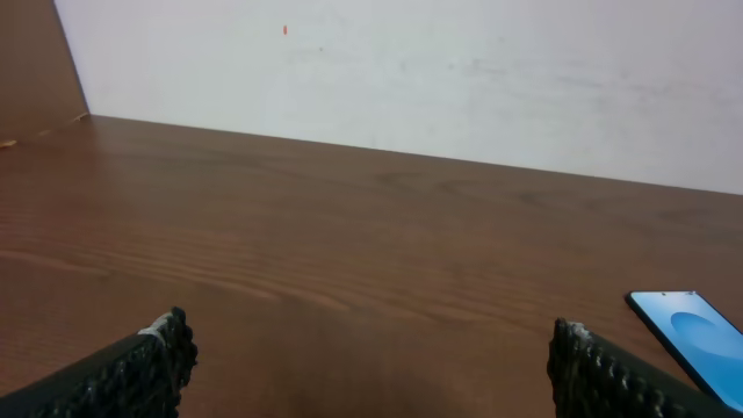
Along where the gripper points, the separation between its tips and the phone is 0.168 metres.
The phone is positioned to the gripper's right.
